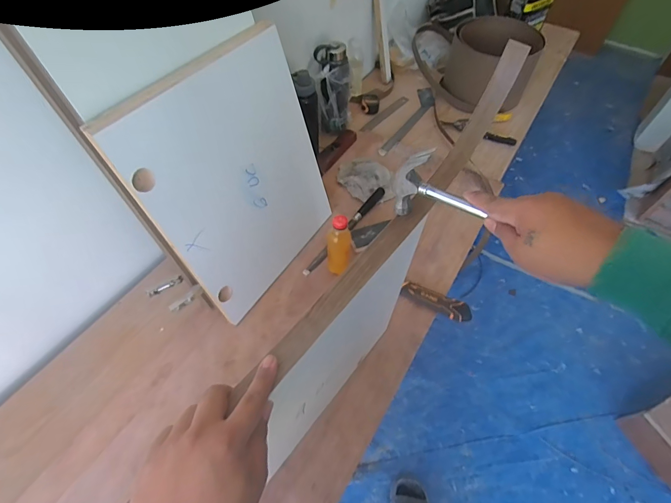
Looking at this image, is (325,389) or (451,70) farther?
(451,70)

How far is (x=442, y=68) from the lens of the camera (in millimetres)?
1393

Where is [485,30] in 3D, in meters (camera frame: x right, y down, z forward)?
(0.508, -0.747, 1.255)

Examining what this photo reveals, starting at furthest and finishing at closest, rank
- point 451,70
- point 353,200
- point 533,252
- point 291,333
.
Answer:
point 451,70 → point 353,200 → point 291,333 → point 533,252

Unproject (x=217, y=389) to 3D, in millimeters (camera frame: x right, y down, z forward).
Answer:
(-107, 125, 337)

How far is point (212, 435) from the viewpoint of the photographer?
0.938 ft

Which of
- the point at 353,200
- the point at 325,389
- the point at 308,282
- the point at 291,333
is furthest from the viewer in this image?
the point at 353,200

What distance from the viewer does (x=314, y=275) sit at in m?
0.88

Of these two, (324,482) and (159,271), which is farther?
(159,271)

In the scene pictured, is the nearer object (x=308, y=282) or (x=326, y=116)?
(x=308, y=282)

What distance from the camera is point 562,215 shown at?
31.7cm

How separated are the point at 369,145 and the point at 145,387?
883 millimetres

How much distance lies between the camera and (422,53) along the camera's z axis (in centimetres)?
135.9

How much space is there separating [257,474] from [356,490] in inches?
39.88

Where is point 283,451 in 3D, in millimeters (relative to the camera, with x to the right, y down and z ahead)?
(-92, 355, 660)

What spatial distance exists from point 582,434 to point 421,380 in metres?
0.54

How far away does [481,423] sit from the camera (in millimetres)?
1285

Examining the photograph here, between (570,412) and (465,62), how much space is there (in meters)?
1.24

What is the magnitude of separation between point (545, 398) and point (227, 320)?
1162 mm

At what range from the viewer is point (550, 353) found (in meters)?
1.46

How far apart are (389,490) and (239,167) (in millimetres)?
1064

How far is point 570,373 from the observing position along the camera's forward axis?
1.35 m

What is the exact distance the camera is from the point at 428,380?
4.452 feet
